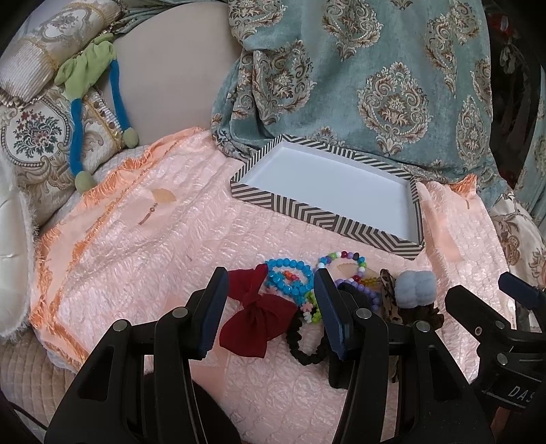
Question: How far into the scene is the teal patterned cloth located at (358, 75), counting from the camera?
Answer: 15.5 inches.

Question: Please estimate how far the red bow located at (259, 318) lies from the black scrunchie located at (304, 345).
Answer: 2.2 inches.

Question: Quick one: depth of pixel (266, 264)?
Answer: 9.2 inches.

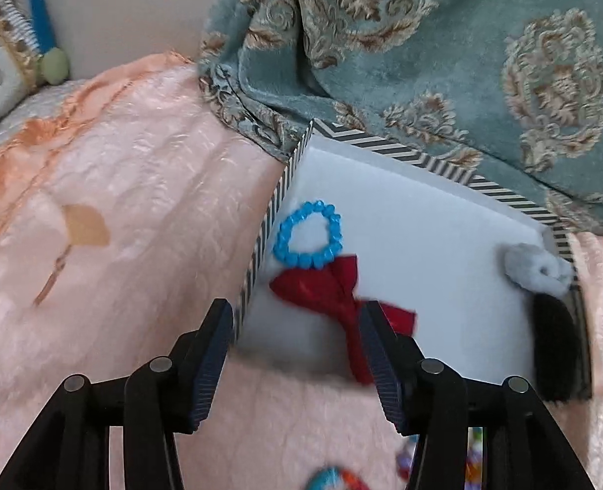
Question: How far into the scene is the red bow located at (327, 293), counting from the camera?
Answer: 7.8 inches.

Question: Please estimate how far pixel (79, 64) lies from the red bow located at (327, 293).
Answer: 24.3 inches.

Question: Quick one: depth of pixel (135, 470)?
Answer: 1.6 inches.

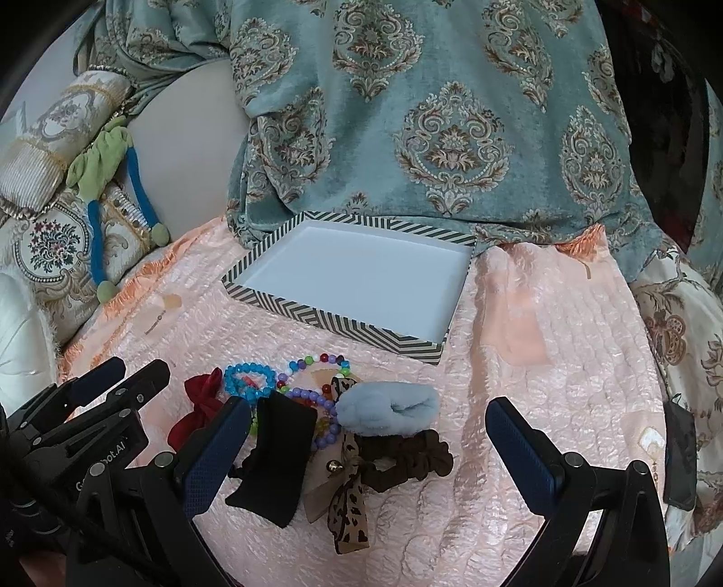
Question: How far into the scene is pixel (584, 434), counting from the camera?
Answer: 7.6 inches.

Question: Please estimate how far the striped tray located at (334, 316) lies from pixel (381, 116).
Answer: 15.5 inches.

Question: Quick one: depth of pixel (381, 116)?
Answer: 16.2 inches.

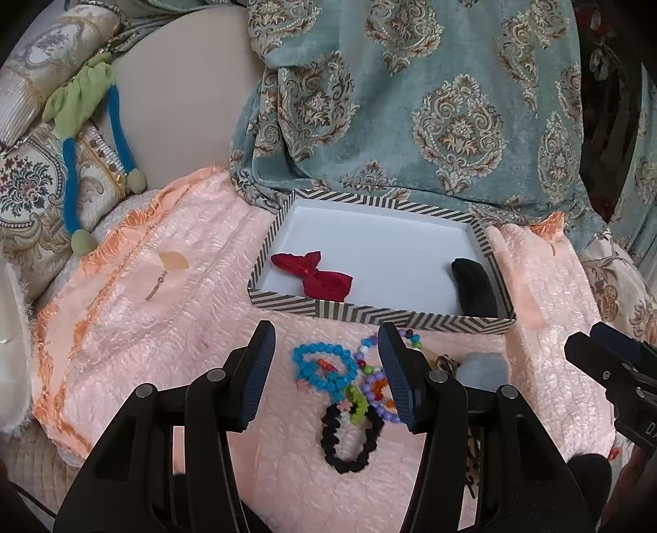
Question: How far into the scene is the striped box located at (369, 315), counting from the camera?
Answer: 10.4 inches.

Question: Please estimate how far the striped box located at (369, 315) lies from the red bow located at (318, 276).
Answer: 3.1 inches.

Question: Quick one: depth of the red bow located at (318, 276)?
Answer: 11.9 inches.

